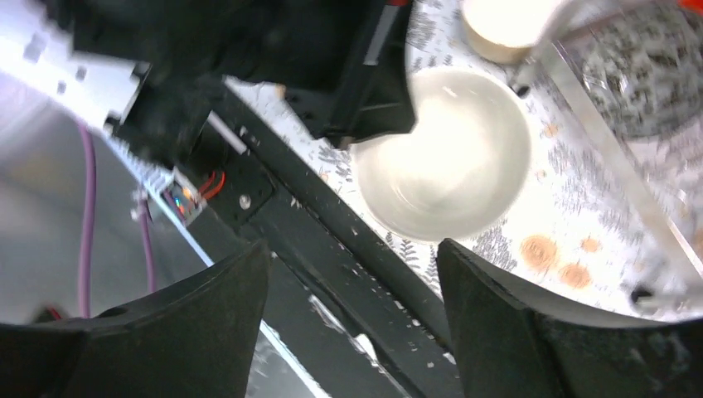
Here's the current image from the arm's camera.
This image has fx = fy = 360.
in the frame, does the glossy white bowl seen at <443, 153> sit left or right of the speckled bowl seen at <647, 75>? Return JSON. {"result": "left"}
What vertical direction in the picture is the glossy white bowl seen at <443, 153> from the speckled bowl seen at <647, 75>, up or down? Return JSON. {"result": "down"}
